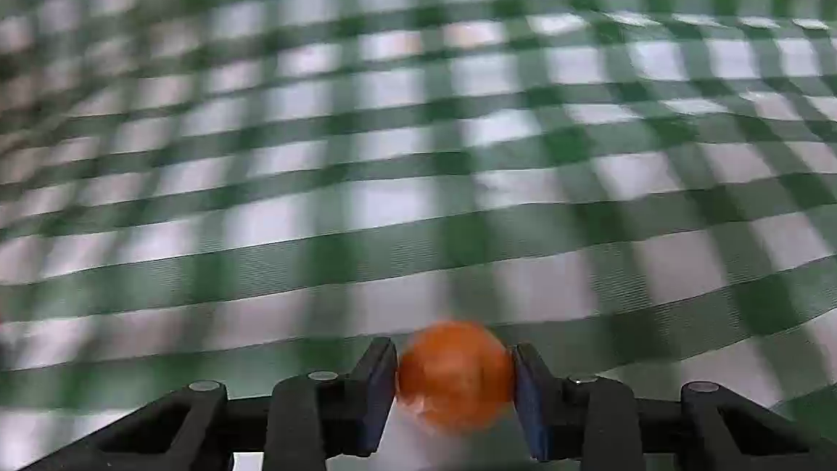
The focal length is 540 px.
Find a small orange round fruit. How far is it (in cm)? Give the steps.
Position in the image: (454, 374)
Endpoints: (454, 321), (454, 431)
Span in the image = 431 - 321 = 110 px
Real span ≈ 2.7 cm
Distance from the camera = focal length × real span / span in the image = 540 × 2.7 / 110 = 13.3 cm
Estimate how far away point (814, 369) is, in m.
0.15
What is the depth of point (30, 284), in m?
0.21
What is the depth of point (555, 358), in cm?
17.3
